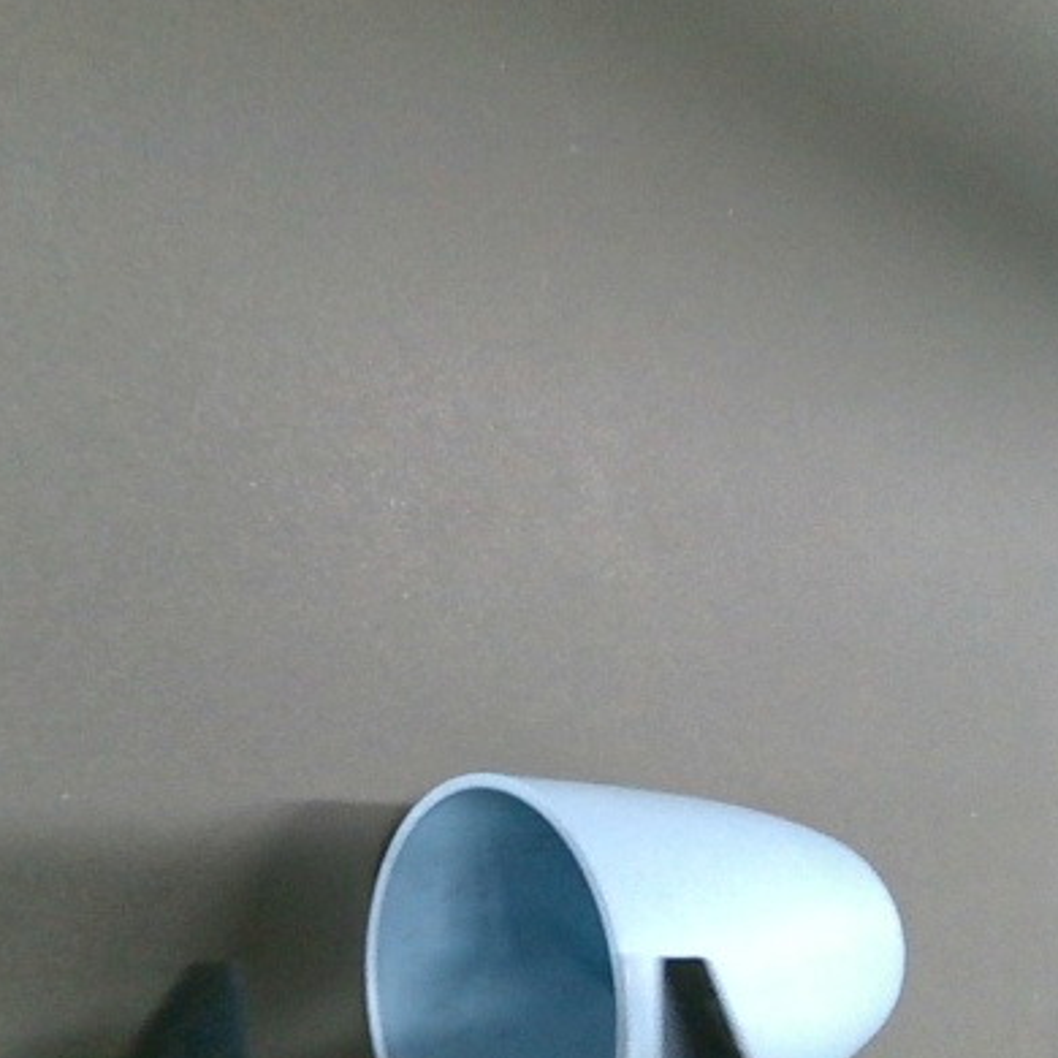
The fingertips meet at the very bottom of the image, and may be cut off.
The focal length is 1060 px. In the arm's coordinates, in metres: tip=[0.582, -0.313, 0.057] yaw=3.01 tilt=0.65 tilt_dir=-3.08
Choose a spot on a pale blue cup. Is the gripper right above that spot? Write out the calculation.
Pale blue cup: at (538, 899)
Going straight down, the gripper lands at: (291, 971)
Gap right in the image ≈ 0.039 m
Gap up in the image ≈ 0.014 m
Image right, in the arm's axes = (cos(yaw), sin(yaw)) = (cos(3.01), sin(3.01)) = (-0.991, 0.131)
Image up, in the arm's axes = (-sin(yaw), cos(yaw)) = (-0.131, -0.991)
Move = gap right · image right + gap up · image up = 0.039 · (-0.991, 0.131) + 0.014 · (-0.131, -0.991) = (-0.040, -0.009) m
Target = tip + move = (0.582, -0.313) + (-0.040, -0.009) = (0.542, -0.322) m
Distance to move = √((-0.040)² + (-0.009)²) = 0.041 m
Lined up (within 0.02 m)? 0.041 ≥ 0.02, so no
